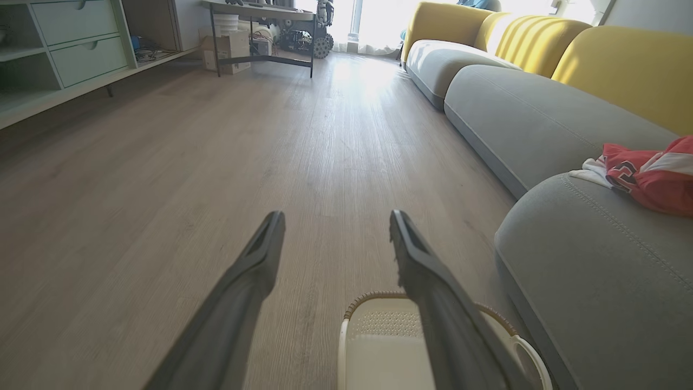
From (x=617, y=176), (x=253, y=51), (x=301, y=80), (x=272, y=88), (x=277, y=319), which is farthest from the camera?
(x=253, y=51)

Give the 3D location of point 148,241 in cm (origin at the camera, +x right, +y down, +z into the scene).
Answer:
(-52.8, 14.7, 70.2)

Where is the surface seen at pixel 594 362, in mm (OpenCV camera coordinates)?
(399, 280, 397)

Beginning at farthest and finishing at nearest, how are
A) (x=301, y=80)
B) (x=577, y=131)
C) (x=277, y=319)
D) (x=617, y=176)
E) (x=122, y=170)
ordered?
1. (x=301, y=80)
2. (x=122, y=170)
3. (x=577, y=131)
4. (x=277, y=319)
5. (x=617, y=176)

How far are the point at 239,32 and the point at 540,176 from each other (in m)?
2.22

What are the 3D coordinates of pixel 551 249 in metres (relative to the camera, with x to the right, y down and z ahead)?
(0.405, 0.123, 0.505)

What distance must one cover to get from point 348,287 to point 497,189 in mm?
828

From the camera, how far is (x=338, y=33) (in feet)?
12.10

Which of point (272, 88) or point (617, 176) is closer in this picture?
point (617, 176)

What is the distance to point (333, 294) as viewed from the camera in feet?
2.07

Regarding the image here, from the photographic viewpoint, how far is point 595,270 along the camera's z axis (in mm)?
422

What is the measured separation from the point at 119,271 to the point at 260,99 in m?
1.32

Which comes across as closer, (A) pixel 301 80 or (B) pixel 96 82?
(B) pixel 96 82

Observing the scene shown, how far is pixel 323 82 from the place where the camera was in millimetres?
2229

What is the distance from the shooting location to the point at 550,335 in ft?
1.57

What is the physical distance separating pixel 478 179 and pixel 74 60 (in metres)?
1.80

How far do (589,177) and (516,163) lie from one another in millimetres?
519

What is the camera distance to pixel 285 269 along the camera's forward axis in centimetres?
67.5

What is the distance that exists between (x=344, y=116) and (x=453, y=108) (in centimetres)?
65.2

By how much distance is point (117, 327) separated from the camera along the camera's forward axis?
519 millimetres

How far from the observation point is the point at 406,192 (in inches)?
40.25

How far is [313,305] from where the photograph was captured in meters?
0.61

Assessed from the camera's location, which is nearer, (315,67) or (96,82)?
(96,82)
